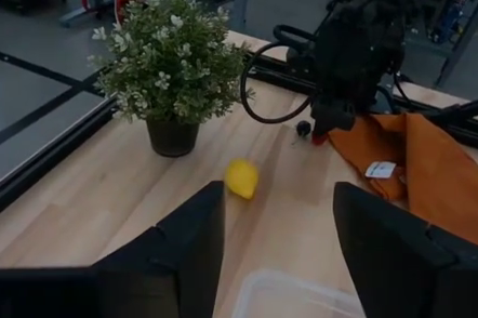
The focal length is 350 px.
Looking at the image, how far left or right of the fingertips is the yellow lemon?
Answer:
left: 2.0 cm
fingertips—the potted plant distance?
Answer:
30.8 cm
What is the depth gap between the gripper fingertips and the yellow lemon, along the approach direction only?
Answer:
32.1 cm
